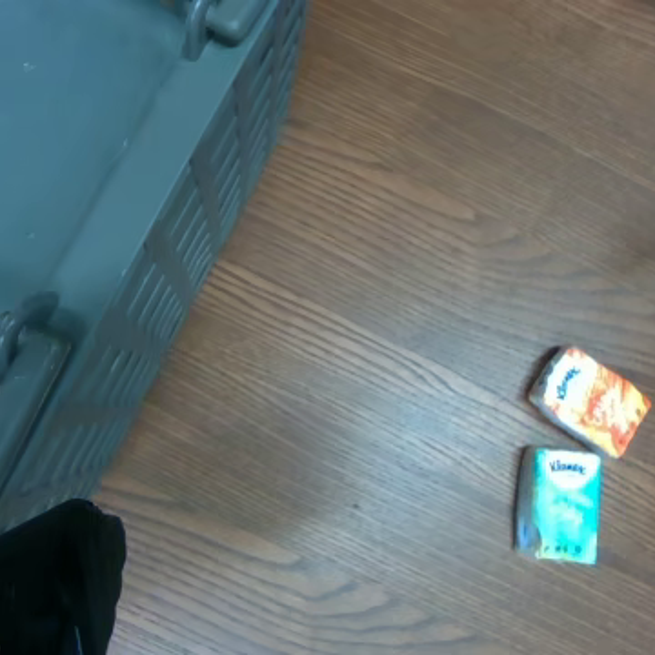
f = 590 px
The teal printed packet near (561, 473) — how wide is it in reality? Use millimetres. Use a full sentence.
The width of the teal printed packet near (561, 473) is 57 mm.
I want to know how far the grey basket near (42, 130) is from the teal printed packet near (561, 473). Use millimetres. Use a full sentence.
The vector from the grey basket near (42, 130) to the teal printed packet near (561, 473) has a length of 424 mm.
